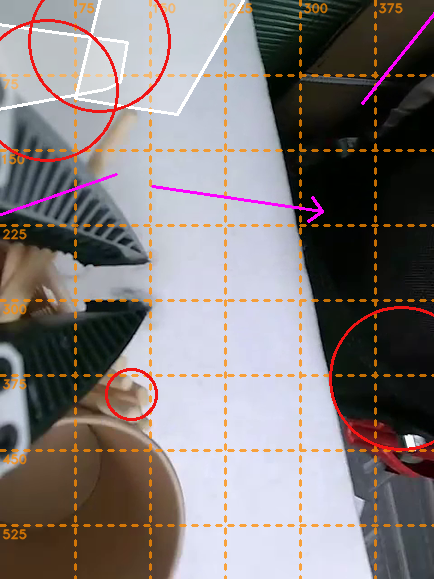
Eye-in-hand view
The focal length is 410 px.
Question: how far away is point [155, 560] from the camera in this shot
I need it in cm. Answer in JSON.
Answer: {"estimate_cm": 14.3}

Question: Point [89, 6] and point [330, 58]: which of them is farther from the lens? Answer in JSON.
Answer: {"estimate": "point [330, 58]"}

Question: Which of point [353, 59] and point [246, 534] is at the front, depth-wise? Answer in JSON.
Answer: {"estimate": "point [246, 534]"}

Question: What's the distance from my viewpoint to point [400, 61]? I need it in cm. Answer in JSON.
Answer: {"estimate_cm": 116.2}

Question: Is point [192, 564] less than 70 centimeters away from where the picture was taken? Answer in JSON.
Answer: {"estimate": true}

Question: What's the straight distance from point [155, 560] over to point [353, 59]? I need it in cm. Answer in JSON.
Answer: {"estimate_cm": 125.5}

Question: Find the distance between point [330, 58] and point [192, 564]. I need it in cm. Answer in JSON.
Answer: {"estimate_cm": 115.3}

